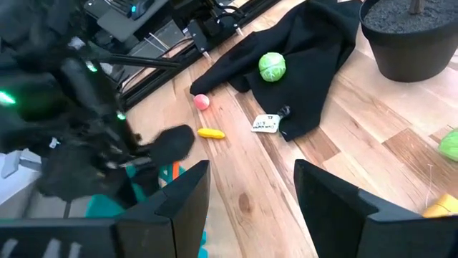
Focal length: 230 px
Input: how wide would u say the lime-green ball located at (x=273, y=64) is
I need it in inches.
Output: Approximately 1.9 inches.
Input: Is it the pink ball located at (x=201, y=99) or the lime-green ball located at (x=273, y=64) that's farther from the camera?
Output: The pink ball, by depth.
